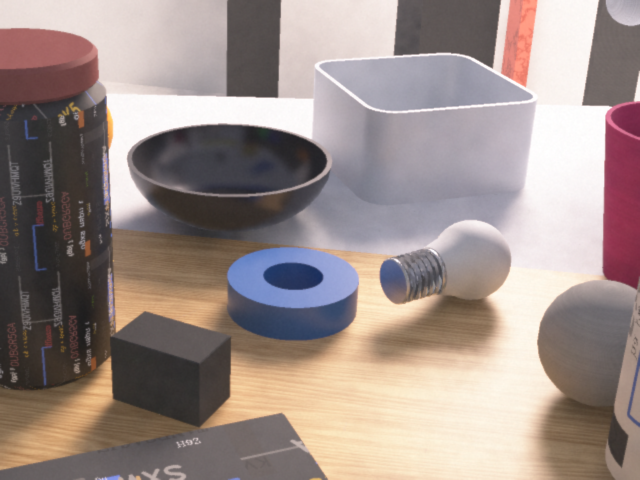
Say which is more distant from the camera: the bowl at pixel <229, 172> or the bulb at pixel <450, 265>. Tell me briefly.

Looks like the bowl.

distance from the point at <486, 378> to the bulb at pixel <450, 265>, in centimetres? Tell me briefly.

I get 7.0 centimeters.

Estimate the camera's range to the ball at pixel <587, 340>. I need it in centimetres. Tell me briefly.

46.6 centimeters or so.

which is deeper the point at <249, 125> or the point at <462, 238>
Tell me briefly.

The point at <249, 125> is more distant.

